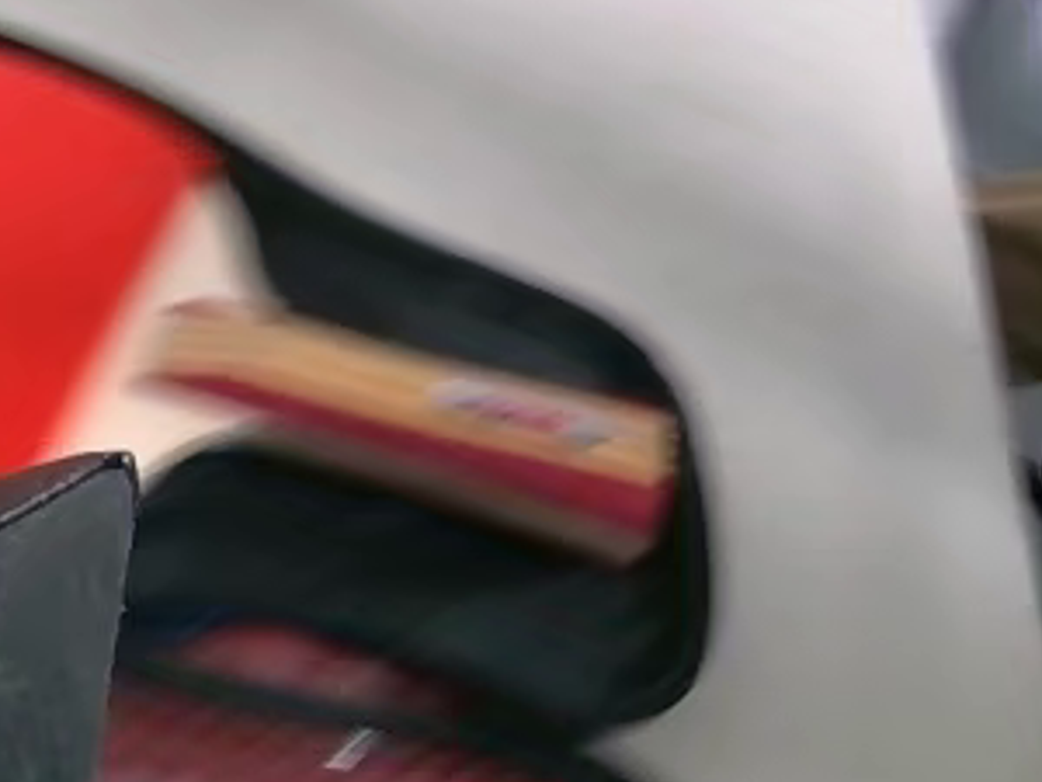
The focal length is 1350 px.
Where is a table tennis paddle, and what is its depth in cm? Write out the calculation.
Pixel: (199, 363)
Opposite edges: (120, 308), (590, 556)
Span in pixels = √((590 − 120)² + (556 − 308)²) = 531 px
Real span ≈ 10.0 cm
Distance from the camera = focal length × real span / span in pixels = 1350 × 10.0 / 531 = 25.4 cm
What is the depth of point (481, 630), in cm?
23.2
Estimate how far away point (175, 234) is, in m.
0.273
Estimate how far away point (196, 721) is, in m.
0.206
